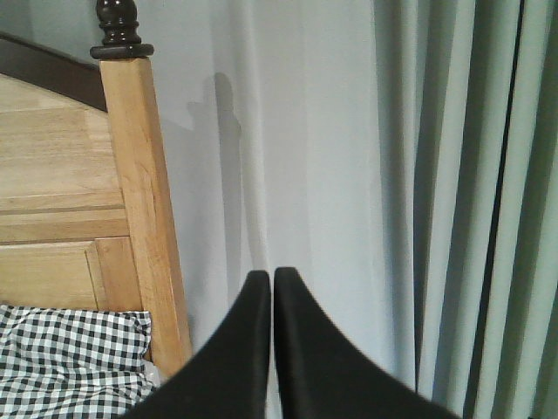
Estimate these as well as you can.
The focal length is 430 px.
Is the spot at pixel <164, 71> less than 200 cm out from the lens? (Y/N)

Y

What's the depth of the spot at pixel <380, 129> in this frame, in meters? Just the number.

0.833

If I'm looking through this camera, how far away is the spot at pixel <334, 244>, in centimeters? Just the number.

85.6

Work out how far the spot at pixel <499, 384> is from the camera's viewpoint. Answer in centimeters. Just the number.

111.9

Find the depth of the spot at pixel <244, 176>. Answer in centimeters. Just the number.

83.3

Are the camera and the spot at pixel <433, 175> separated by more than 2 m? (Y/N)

N

